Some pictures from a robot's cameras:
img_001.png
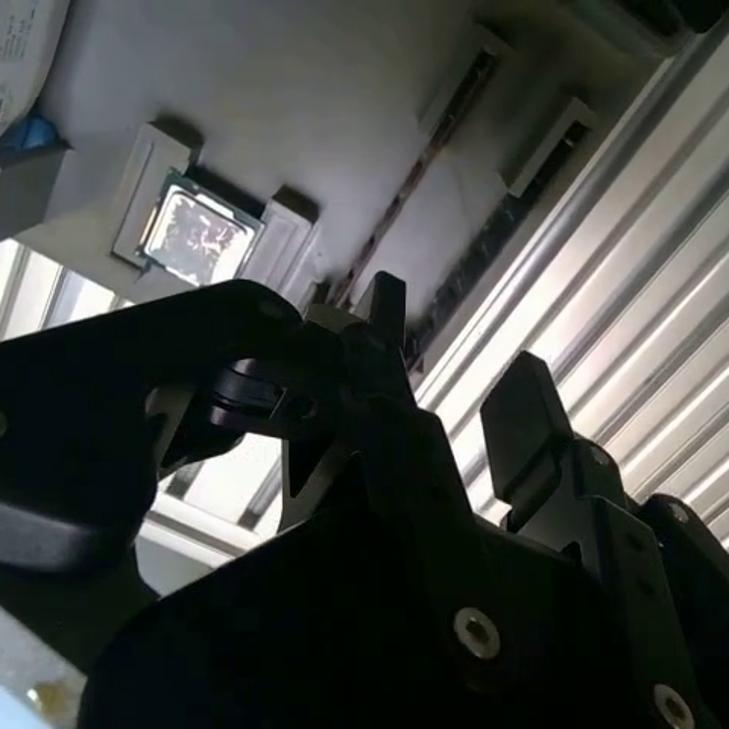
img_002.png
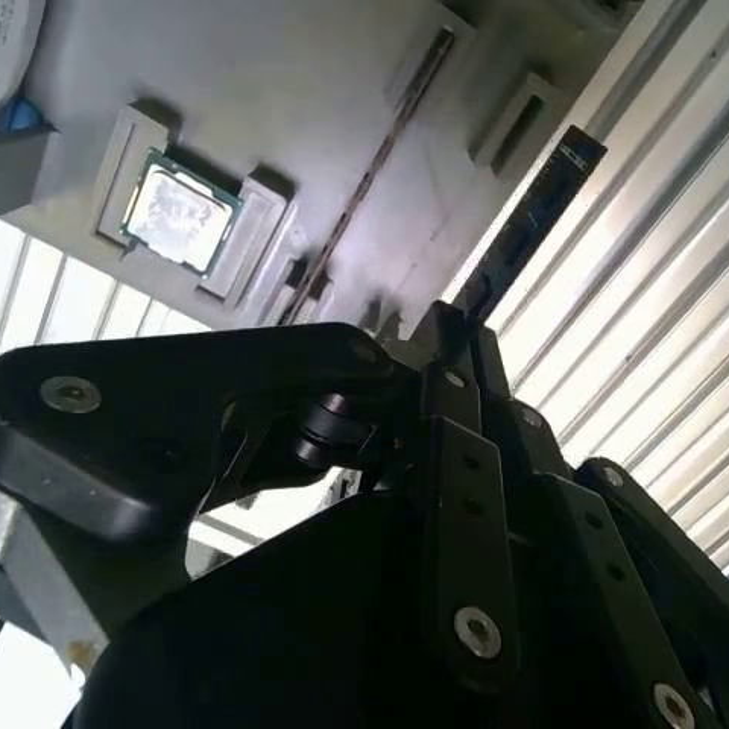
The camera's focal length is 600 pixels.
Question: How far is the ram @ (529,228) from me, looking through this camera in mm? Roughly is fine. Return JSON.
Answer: {"estimate_mm": 137}

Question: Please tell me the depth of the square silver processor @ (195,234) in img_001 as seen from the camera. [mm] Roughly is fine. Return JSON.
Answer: {"estimate_mm": 216}

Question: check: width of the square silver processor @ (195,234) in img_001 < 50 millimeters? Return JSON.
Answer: {"estimate": true}

